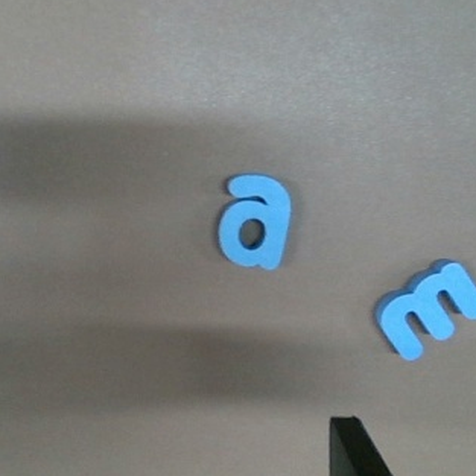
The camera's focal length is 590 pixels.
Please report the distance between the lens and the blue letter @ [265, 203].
roughly 211 mm
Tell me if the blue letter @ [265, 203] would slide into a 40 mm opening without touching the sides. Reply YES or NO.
YES
